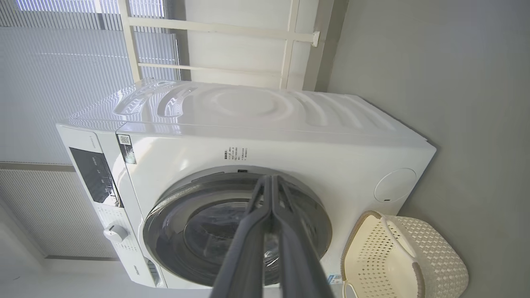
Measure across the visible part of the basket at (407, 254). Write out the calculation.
Actual size ~ 26.3 cm
Edge pixels: (343, 254), (456, 254)
Apparent size = 456 - 343 = 113 px
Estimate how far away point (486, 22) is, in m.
0.343
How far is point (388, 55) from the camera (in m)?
0.623
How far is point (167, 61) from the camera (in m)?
1.035
